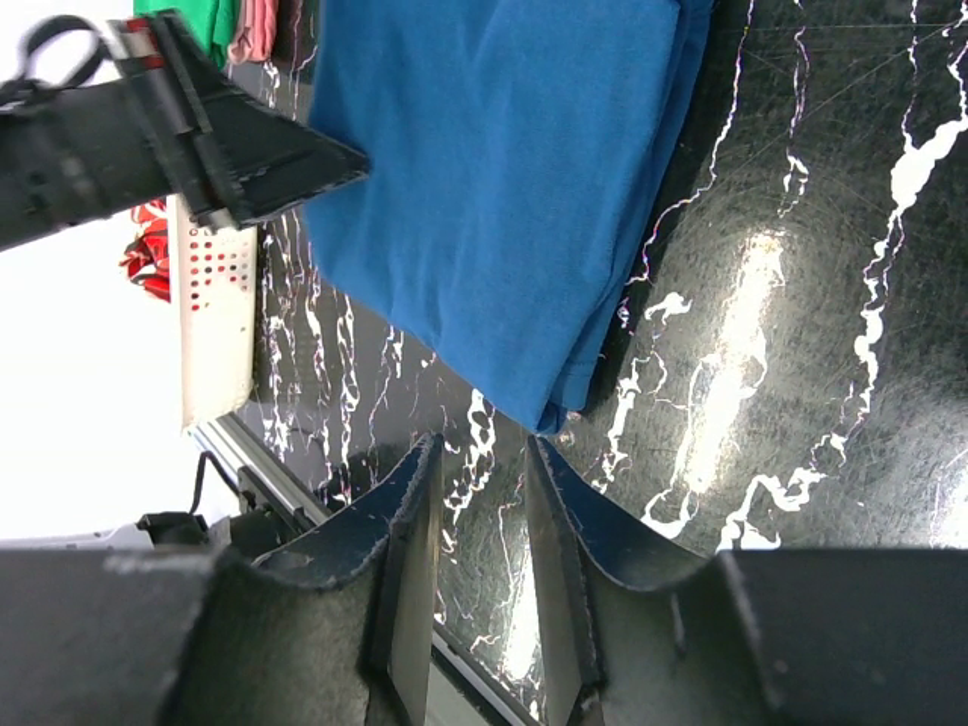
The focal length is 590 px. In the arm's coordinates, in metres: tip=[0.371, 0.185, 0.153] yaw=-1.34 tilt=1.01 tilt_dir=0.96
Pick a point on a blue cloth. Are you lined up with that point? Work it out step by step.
Blue cloth: pixel (516, 124)
Spot straight below the gripper: (735, 371)
Error right in the image ≈ -0.095 m
Error up in the image ≈ 0.107 m
Image right, in the arm's axes = (cos(yaw), sin(yaw)) = (cos(-1.34), sin(-1.34)) = (0.229, -0.973)
Image up, in the arm's axes = (-sin(yaw), cos(yaw)) = (0.973, 0.229)
Move = error right × image right + error up × image up = -0.095 × (0.229, -0.973) + 0.107 × (0.973, 0.229) = (0.082, 0.117) m
Target = tip + move = (0.371, 0.185) + (0.082, 0.117) = (0.453, 0.302) m
Length of the move = √(0.082² + 0.117²) = 0.143 m
Lined up (within 0.02 m)? 0.143 ≥ 0.02, so no
